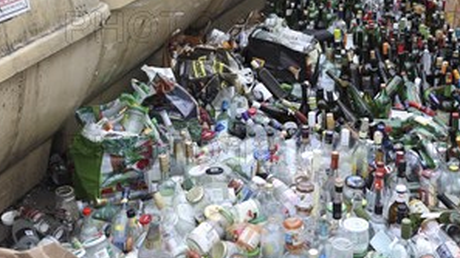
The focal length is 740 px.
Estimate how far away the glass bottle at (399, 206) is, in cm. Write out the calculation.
Opposite edges: (402, 183), (396, 224)
Physical size ~ 22.6 cm
Size in pixels = sqrt((402 - 396)**2 + (224 - 183)**2) = 41 px
Distance from the camera = focal length * physical size / size in pixels = 740 * 22.6 / 41 = 407.9 cm
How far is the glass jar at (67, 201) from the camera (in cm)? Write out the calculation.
Opposite edges: (65, 185), (69, 222)
Physical size ~ 21.4 cm
Size in pixels = sqrt((69 - 65)**2 + (222 - 185)**2) = 37 px
Distance from the camera = focal length * physical size / size in pixels = 740 * 21.4 / 37 = 428.0 cm
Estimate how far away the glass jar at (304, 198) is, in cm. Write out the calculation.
Opposite edges: (304, 176), (304, 216)
Physical size ~ 22.1 cm
Size in pixels = 216 - 176 = 40 px
Distance from the camera = focal length * physical size / size in pixels = 740 * 22.1 / 40 = 408.9 cm
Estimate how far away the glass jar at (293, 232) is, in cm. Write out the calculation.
Opposite edges: (292, 216), (295, 252)
Physical size ~ 18.7 cm
Size in pixels = sqrt((295 - 292)**2 + (252 - 216)**2) = 36 px
Distance from the camera = focal length * physical size / size in pixels = 740 * 18.7 / 36 = 384.4 cm
